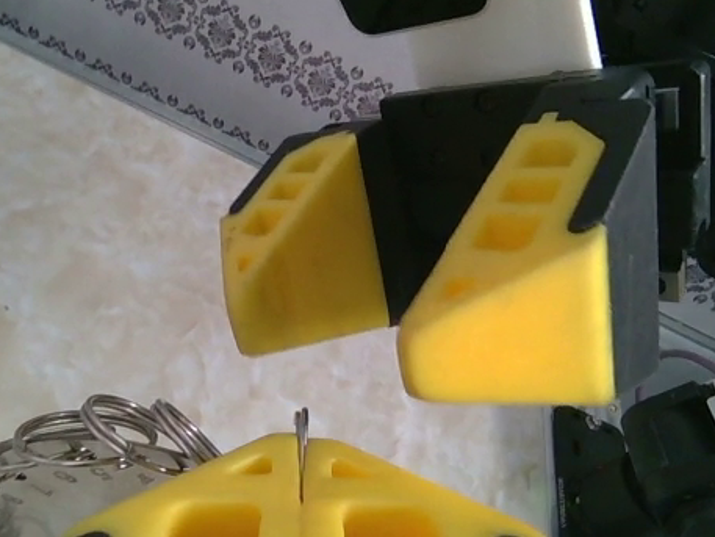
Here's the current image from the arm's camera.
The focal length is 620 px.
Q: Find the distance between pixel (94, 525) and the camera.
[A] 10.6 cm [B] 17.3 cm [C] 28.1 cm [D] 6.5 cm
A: [D] 6.5 cm
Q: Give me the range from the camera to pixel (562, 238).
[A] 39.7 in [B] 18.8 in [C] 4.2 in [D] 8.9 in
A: [C] 4.2 in
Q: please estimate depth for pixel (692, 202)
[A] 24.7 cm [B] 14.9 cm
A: [B] 14.9 cm
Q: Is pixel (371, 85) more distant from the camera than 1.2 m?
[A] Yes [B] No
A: [B] No
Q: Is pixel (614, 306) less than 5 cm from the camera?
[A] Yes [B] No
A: [B] No
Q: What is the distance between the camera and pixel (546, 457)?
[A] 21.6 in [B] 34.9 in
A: [A] 21.6 in
